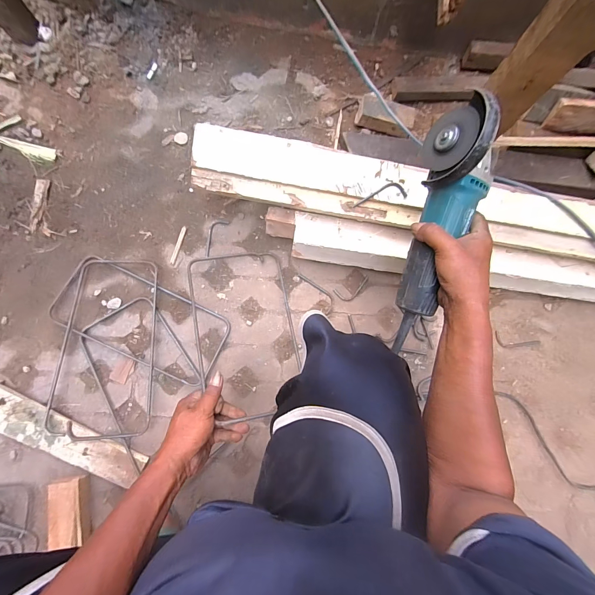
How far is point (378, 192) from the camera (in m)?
0.585
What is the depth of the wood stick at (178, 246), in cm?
69.3
